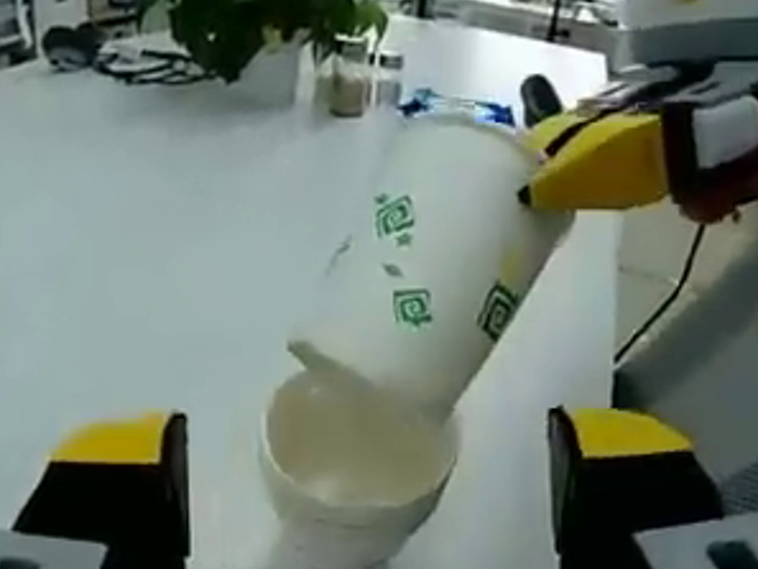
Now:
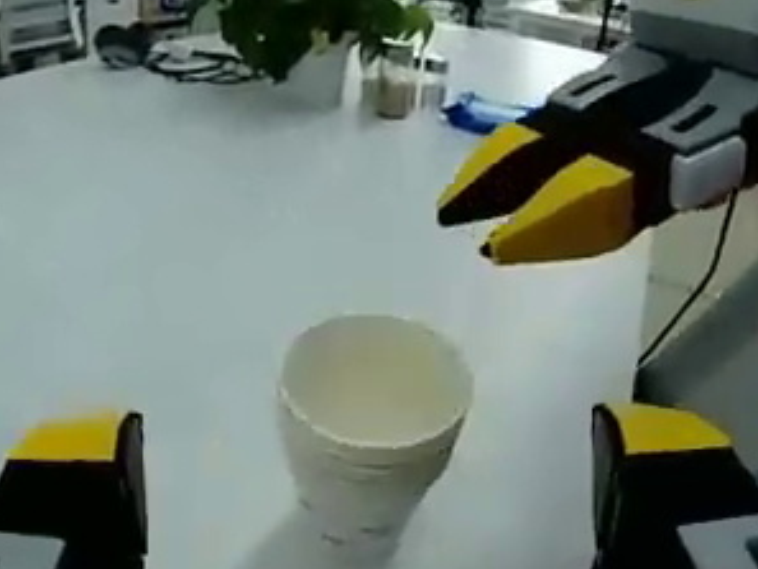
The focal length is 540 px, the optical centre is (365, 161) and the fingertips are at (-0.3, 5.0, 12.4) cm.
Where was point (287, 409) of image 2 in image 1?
[264, 450]
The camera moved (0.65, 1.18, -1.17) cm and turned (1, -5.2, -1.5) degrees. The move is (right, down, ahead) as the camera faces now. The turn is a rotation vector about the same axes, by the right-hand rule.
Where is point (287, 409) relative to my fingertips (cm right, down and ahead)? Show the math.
In image 1: (264, 450)
Lens distortion: too large to triangulate
Depth ≈ 17.7 cm
Right of the camera ≈ -2.8 cm
Down from the camera ≈ 8.9 cm
Offset = (right, down, depth) - fingertips = (-2.8, 8.9, 17.7) - (-0.3, 5.0, 12.4) = (-2.5, 3.9, 5.3) cm
Between the fingers? no
